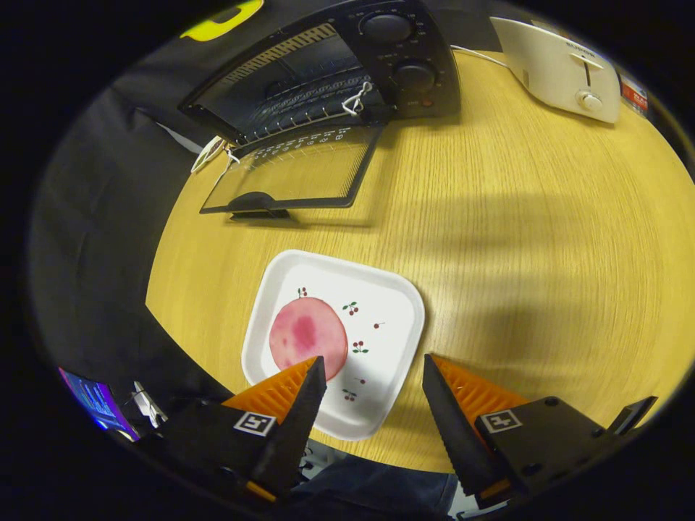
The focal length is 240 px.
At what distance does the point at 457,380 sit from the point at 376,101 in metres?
0.268

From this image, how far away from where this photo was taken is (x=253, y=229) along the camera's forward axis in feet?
0.931

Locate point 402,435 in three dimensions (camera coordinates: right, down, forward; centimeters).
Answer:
(3.8, 15.9, 13.4)

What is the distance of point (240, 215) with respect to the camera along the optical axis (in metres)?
0.257

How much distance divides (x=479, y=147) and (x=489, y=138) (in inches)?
0.70

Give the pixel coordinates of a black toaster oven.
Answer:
(342, 64)

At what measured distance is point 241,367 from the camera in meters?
0.232

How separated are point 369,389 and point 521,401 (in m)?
0.117

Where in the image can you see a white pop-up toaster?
(558,69)

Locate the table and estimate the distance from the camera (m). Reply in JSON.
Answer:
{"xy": [544, 253], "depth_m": 0.121}

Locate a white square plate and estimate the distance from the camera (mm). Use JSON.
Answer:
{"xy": [378, 319], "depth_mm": 171}

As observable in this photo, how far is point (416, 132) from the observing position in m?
0.200

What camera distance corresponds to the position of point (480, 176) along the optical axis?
15.9 cm

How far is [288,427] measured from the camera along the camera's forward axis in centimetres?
6.8

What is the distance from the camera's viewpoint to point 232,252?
0.968 feet

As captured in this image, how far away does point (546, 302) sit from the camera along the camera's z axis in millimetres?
114

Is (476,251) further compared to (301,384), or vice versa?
(476,251)

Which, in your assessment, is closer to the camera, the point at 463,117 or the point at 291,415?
the point at 291,415

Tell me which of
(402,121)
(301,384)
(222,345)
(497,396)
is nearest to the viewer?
(497,396)

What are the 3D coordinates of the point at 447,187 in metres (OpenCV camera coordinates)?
(0.079, -0.069, 0.171)

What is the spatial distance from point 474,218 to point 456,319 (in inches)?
3.39

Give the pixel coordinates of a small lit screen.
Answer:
(98, 401)
